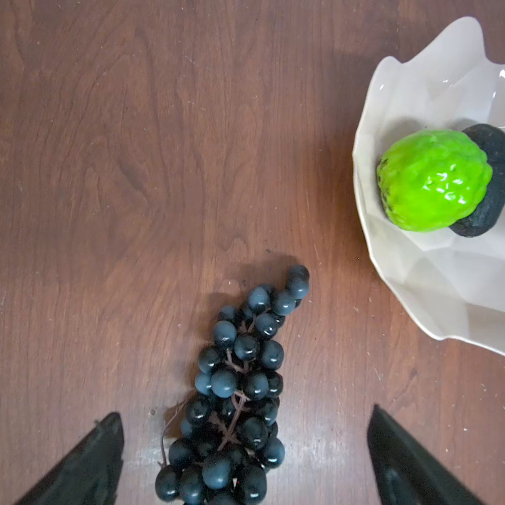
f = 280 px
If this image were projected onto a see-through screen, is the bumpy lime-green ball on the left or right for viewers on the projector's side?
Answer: right
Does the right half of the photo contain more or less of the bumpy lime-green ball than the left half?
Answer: more
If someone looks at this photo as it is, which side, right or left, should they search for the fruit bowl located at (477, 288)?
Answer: right
